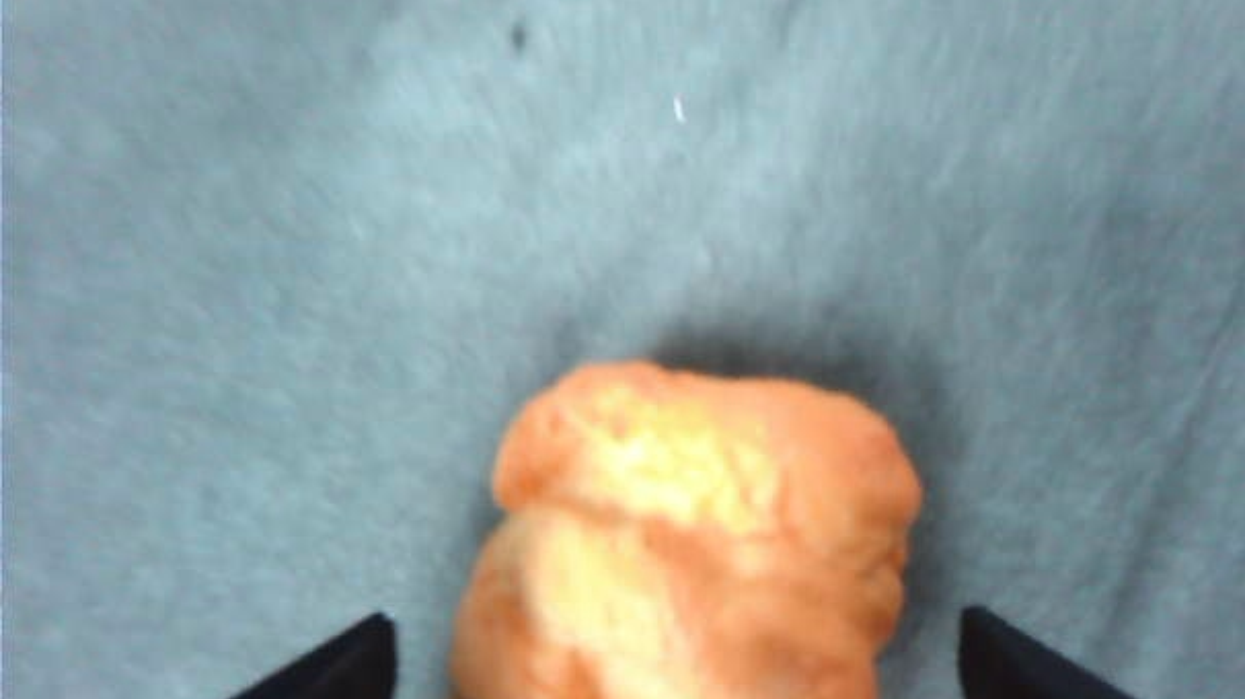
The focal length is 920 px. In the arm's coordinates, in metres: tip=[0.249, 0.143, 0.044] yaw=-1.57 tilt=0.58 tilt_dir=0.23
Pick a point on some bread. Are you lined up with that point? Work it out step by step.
Bread: at (668, 669)
Where the gripper would land: (681, 641)
Gap right in the image ≈ 0.001 m
Gap up in the image ≈ -0.002 m
Image right, in the arm's axes = (cos(yaw), sin(yaw)) = (cos(-1.57), sin(-1.57)) = (0.001, -1.000)
Image up, in the arm's axes = (-sin(yaw), cos(yaw)) = (1.000, 0.001)
Move = gap right × image right + gap up × image up = 0.001 × (0.001, -1.000) + (-0.002) × (1.000, 0.001) = (-0.002, -0.001) m
New position = tip + move = (0.249, 0.143) + (-0.002, -0.001) = (0.247, 0.142) m
Length of the move = √((-0.002)² + (-0.001)²) = 0.002 m
Lined up (within 0.02 m)? 0.002 < 0.02, so yes
